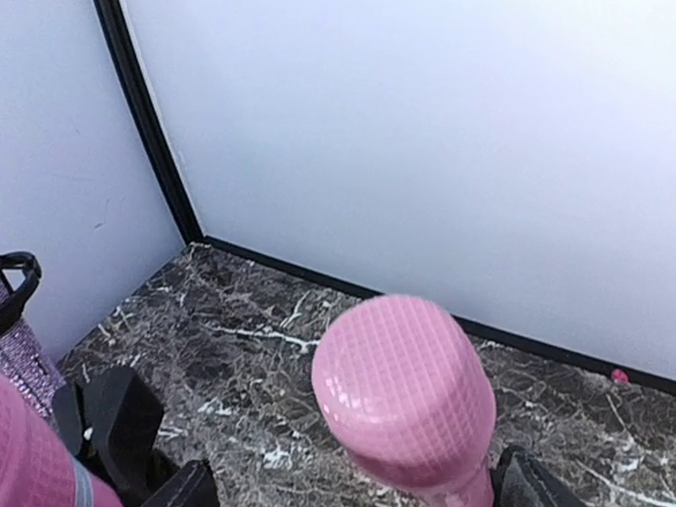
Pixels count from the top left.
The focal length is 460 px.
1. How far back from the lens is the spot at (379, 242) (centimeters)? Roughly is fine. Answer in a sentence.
It's 58cm away.
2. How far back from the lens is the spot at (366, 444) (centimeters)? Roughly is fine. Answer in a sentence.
It's 10cm away.
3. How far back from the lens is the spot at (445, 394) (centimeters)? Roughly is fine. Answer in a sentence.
It's 9cm away.
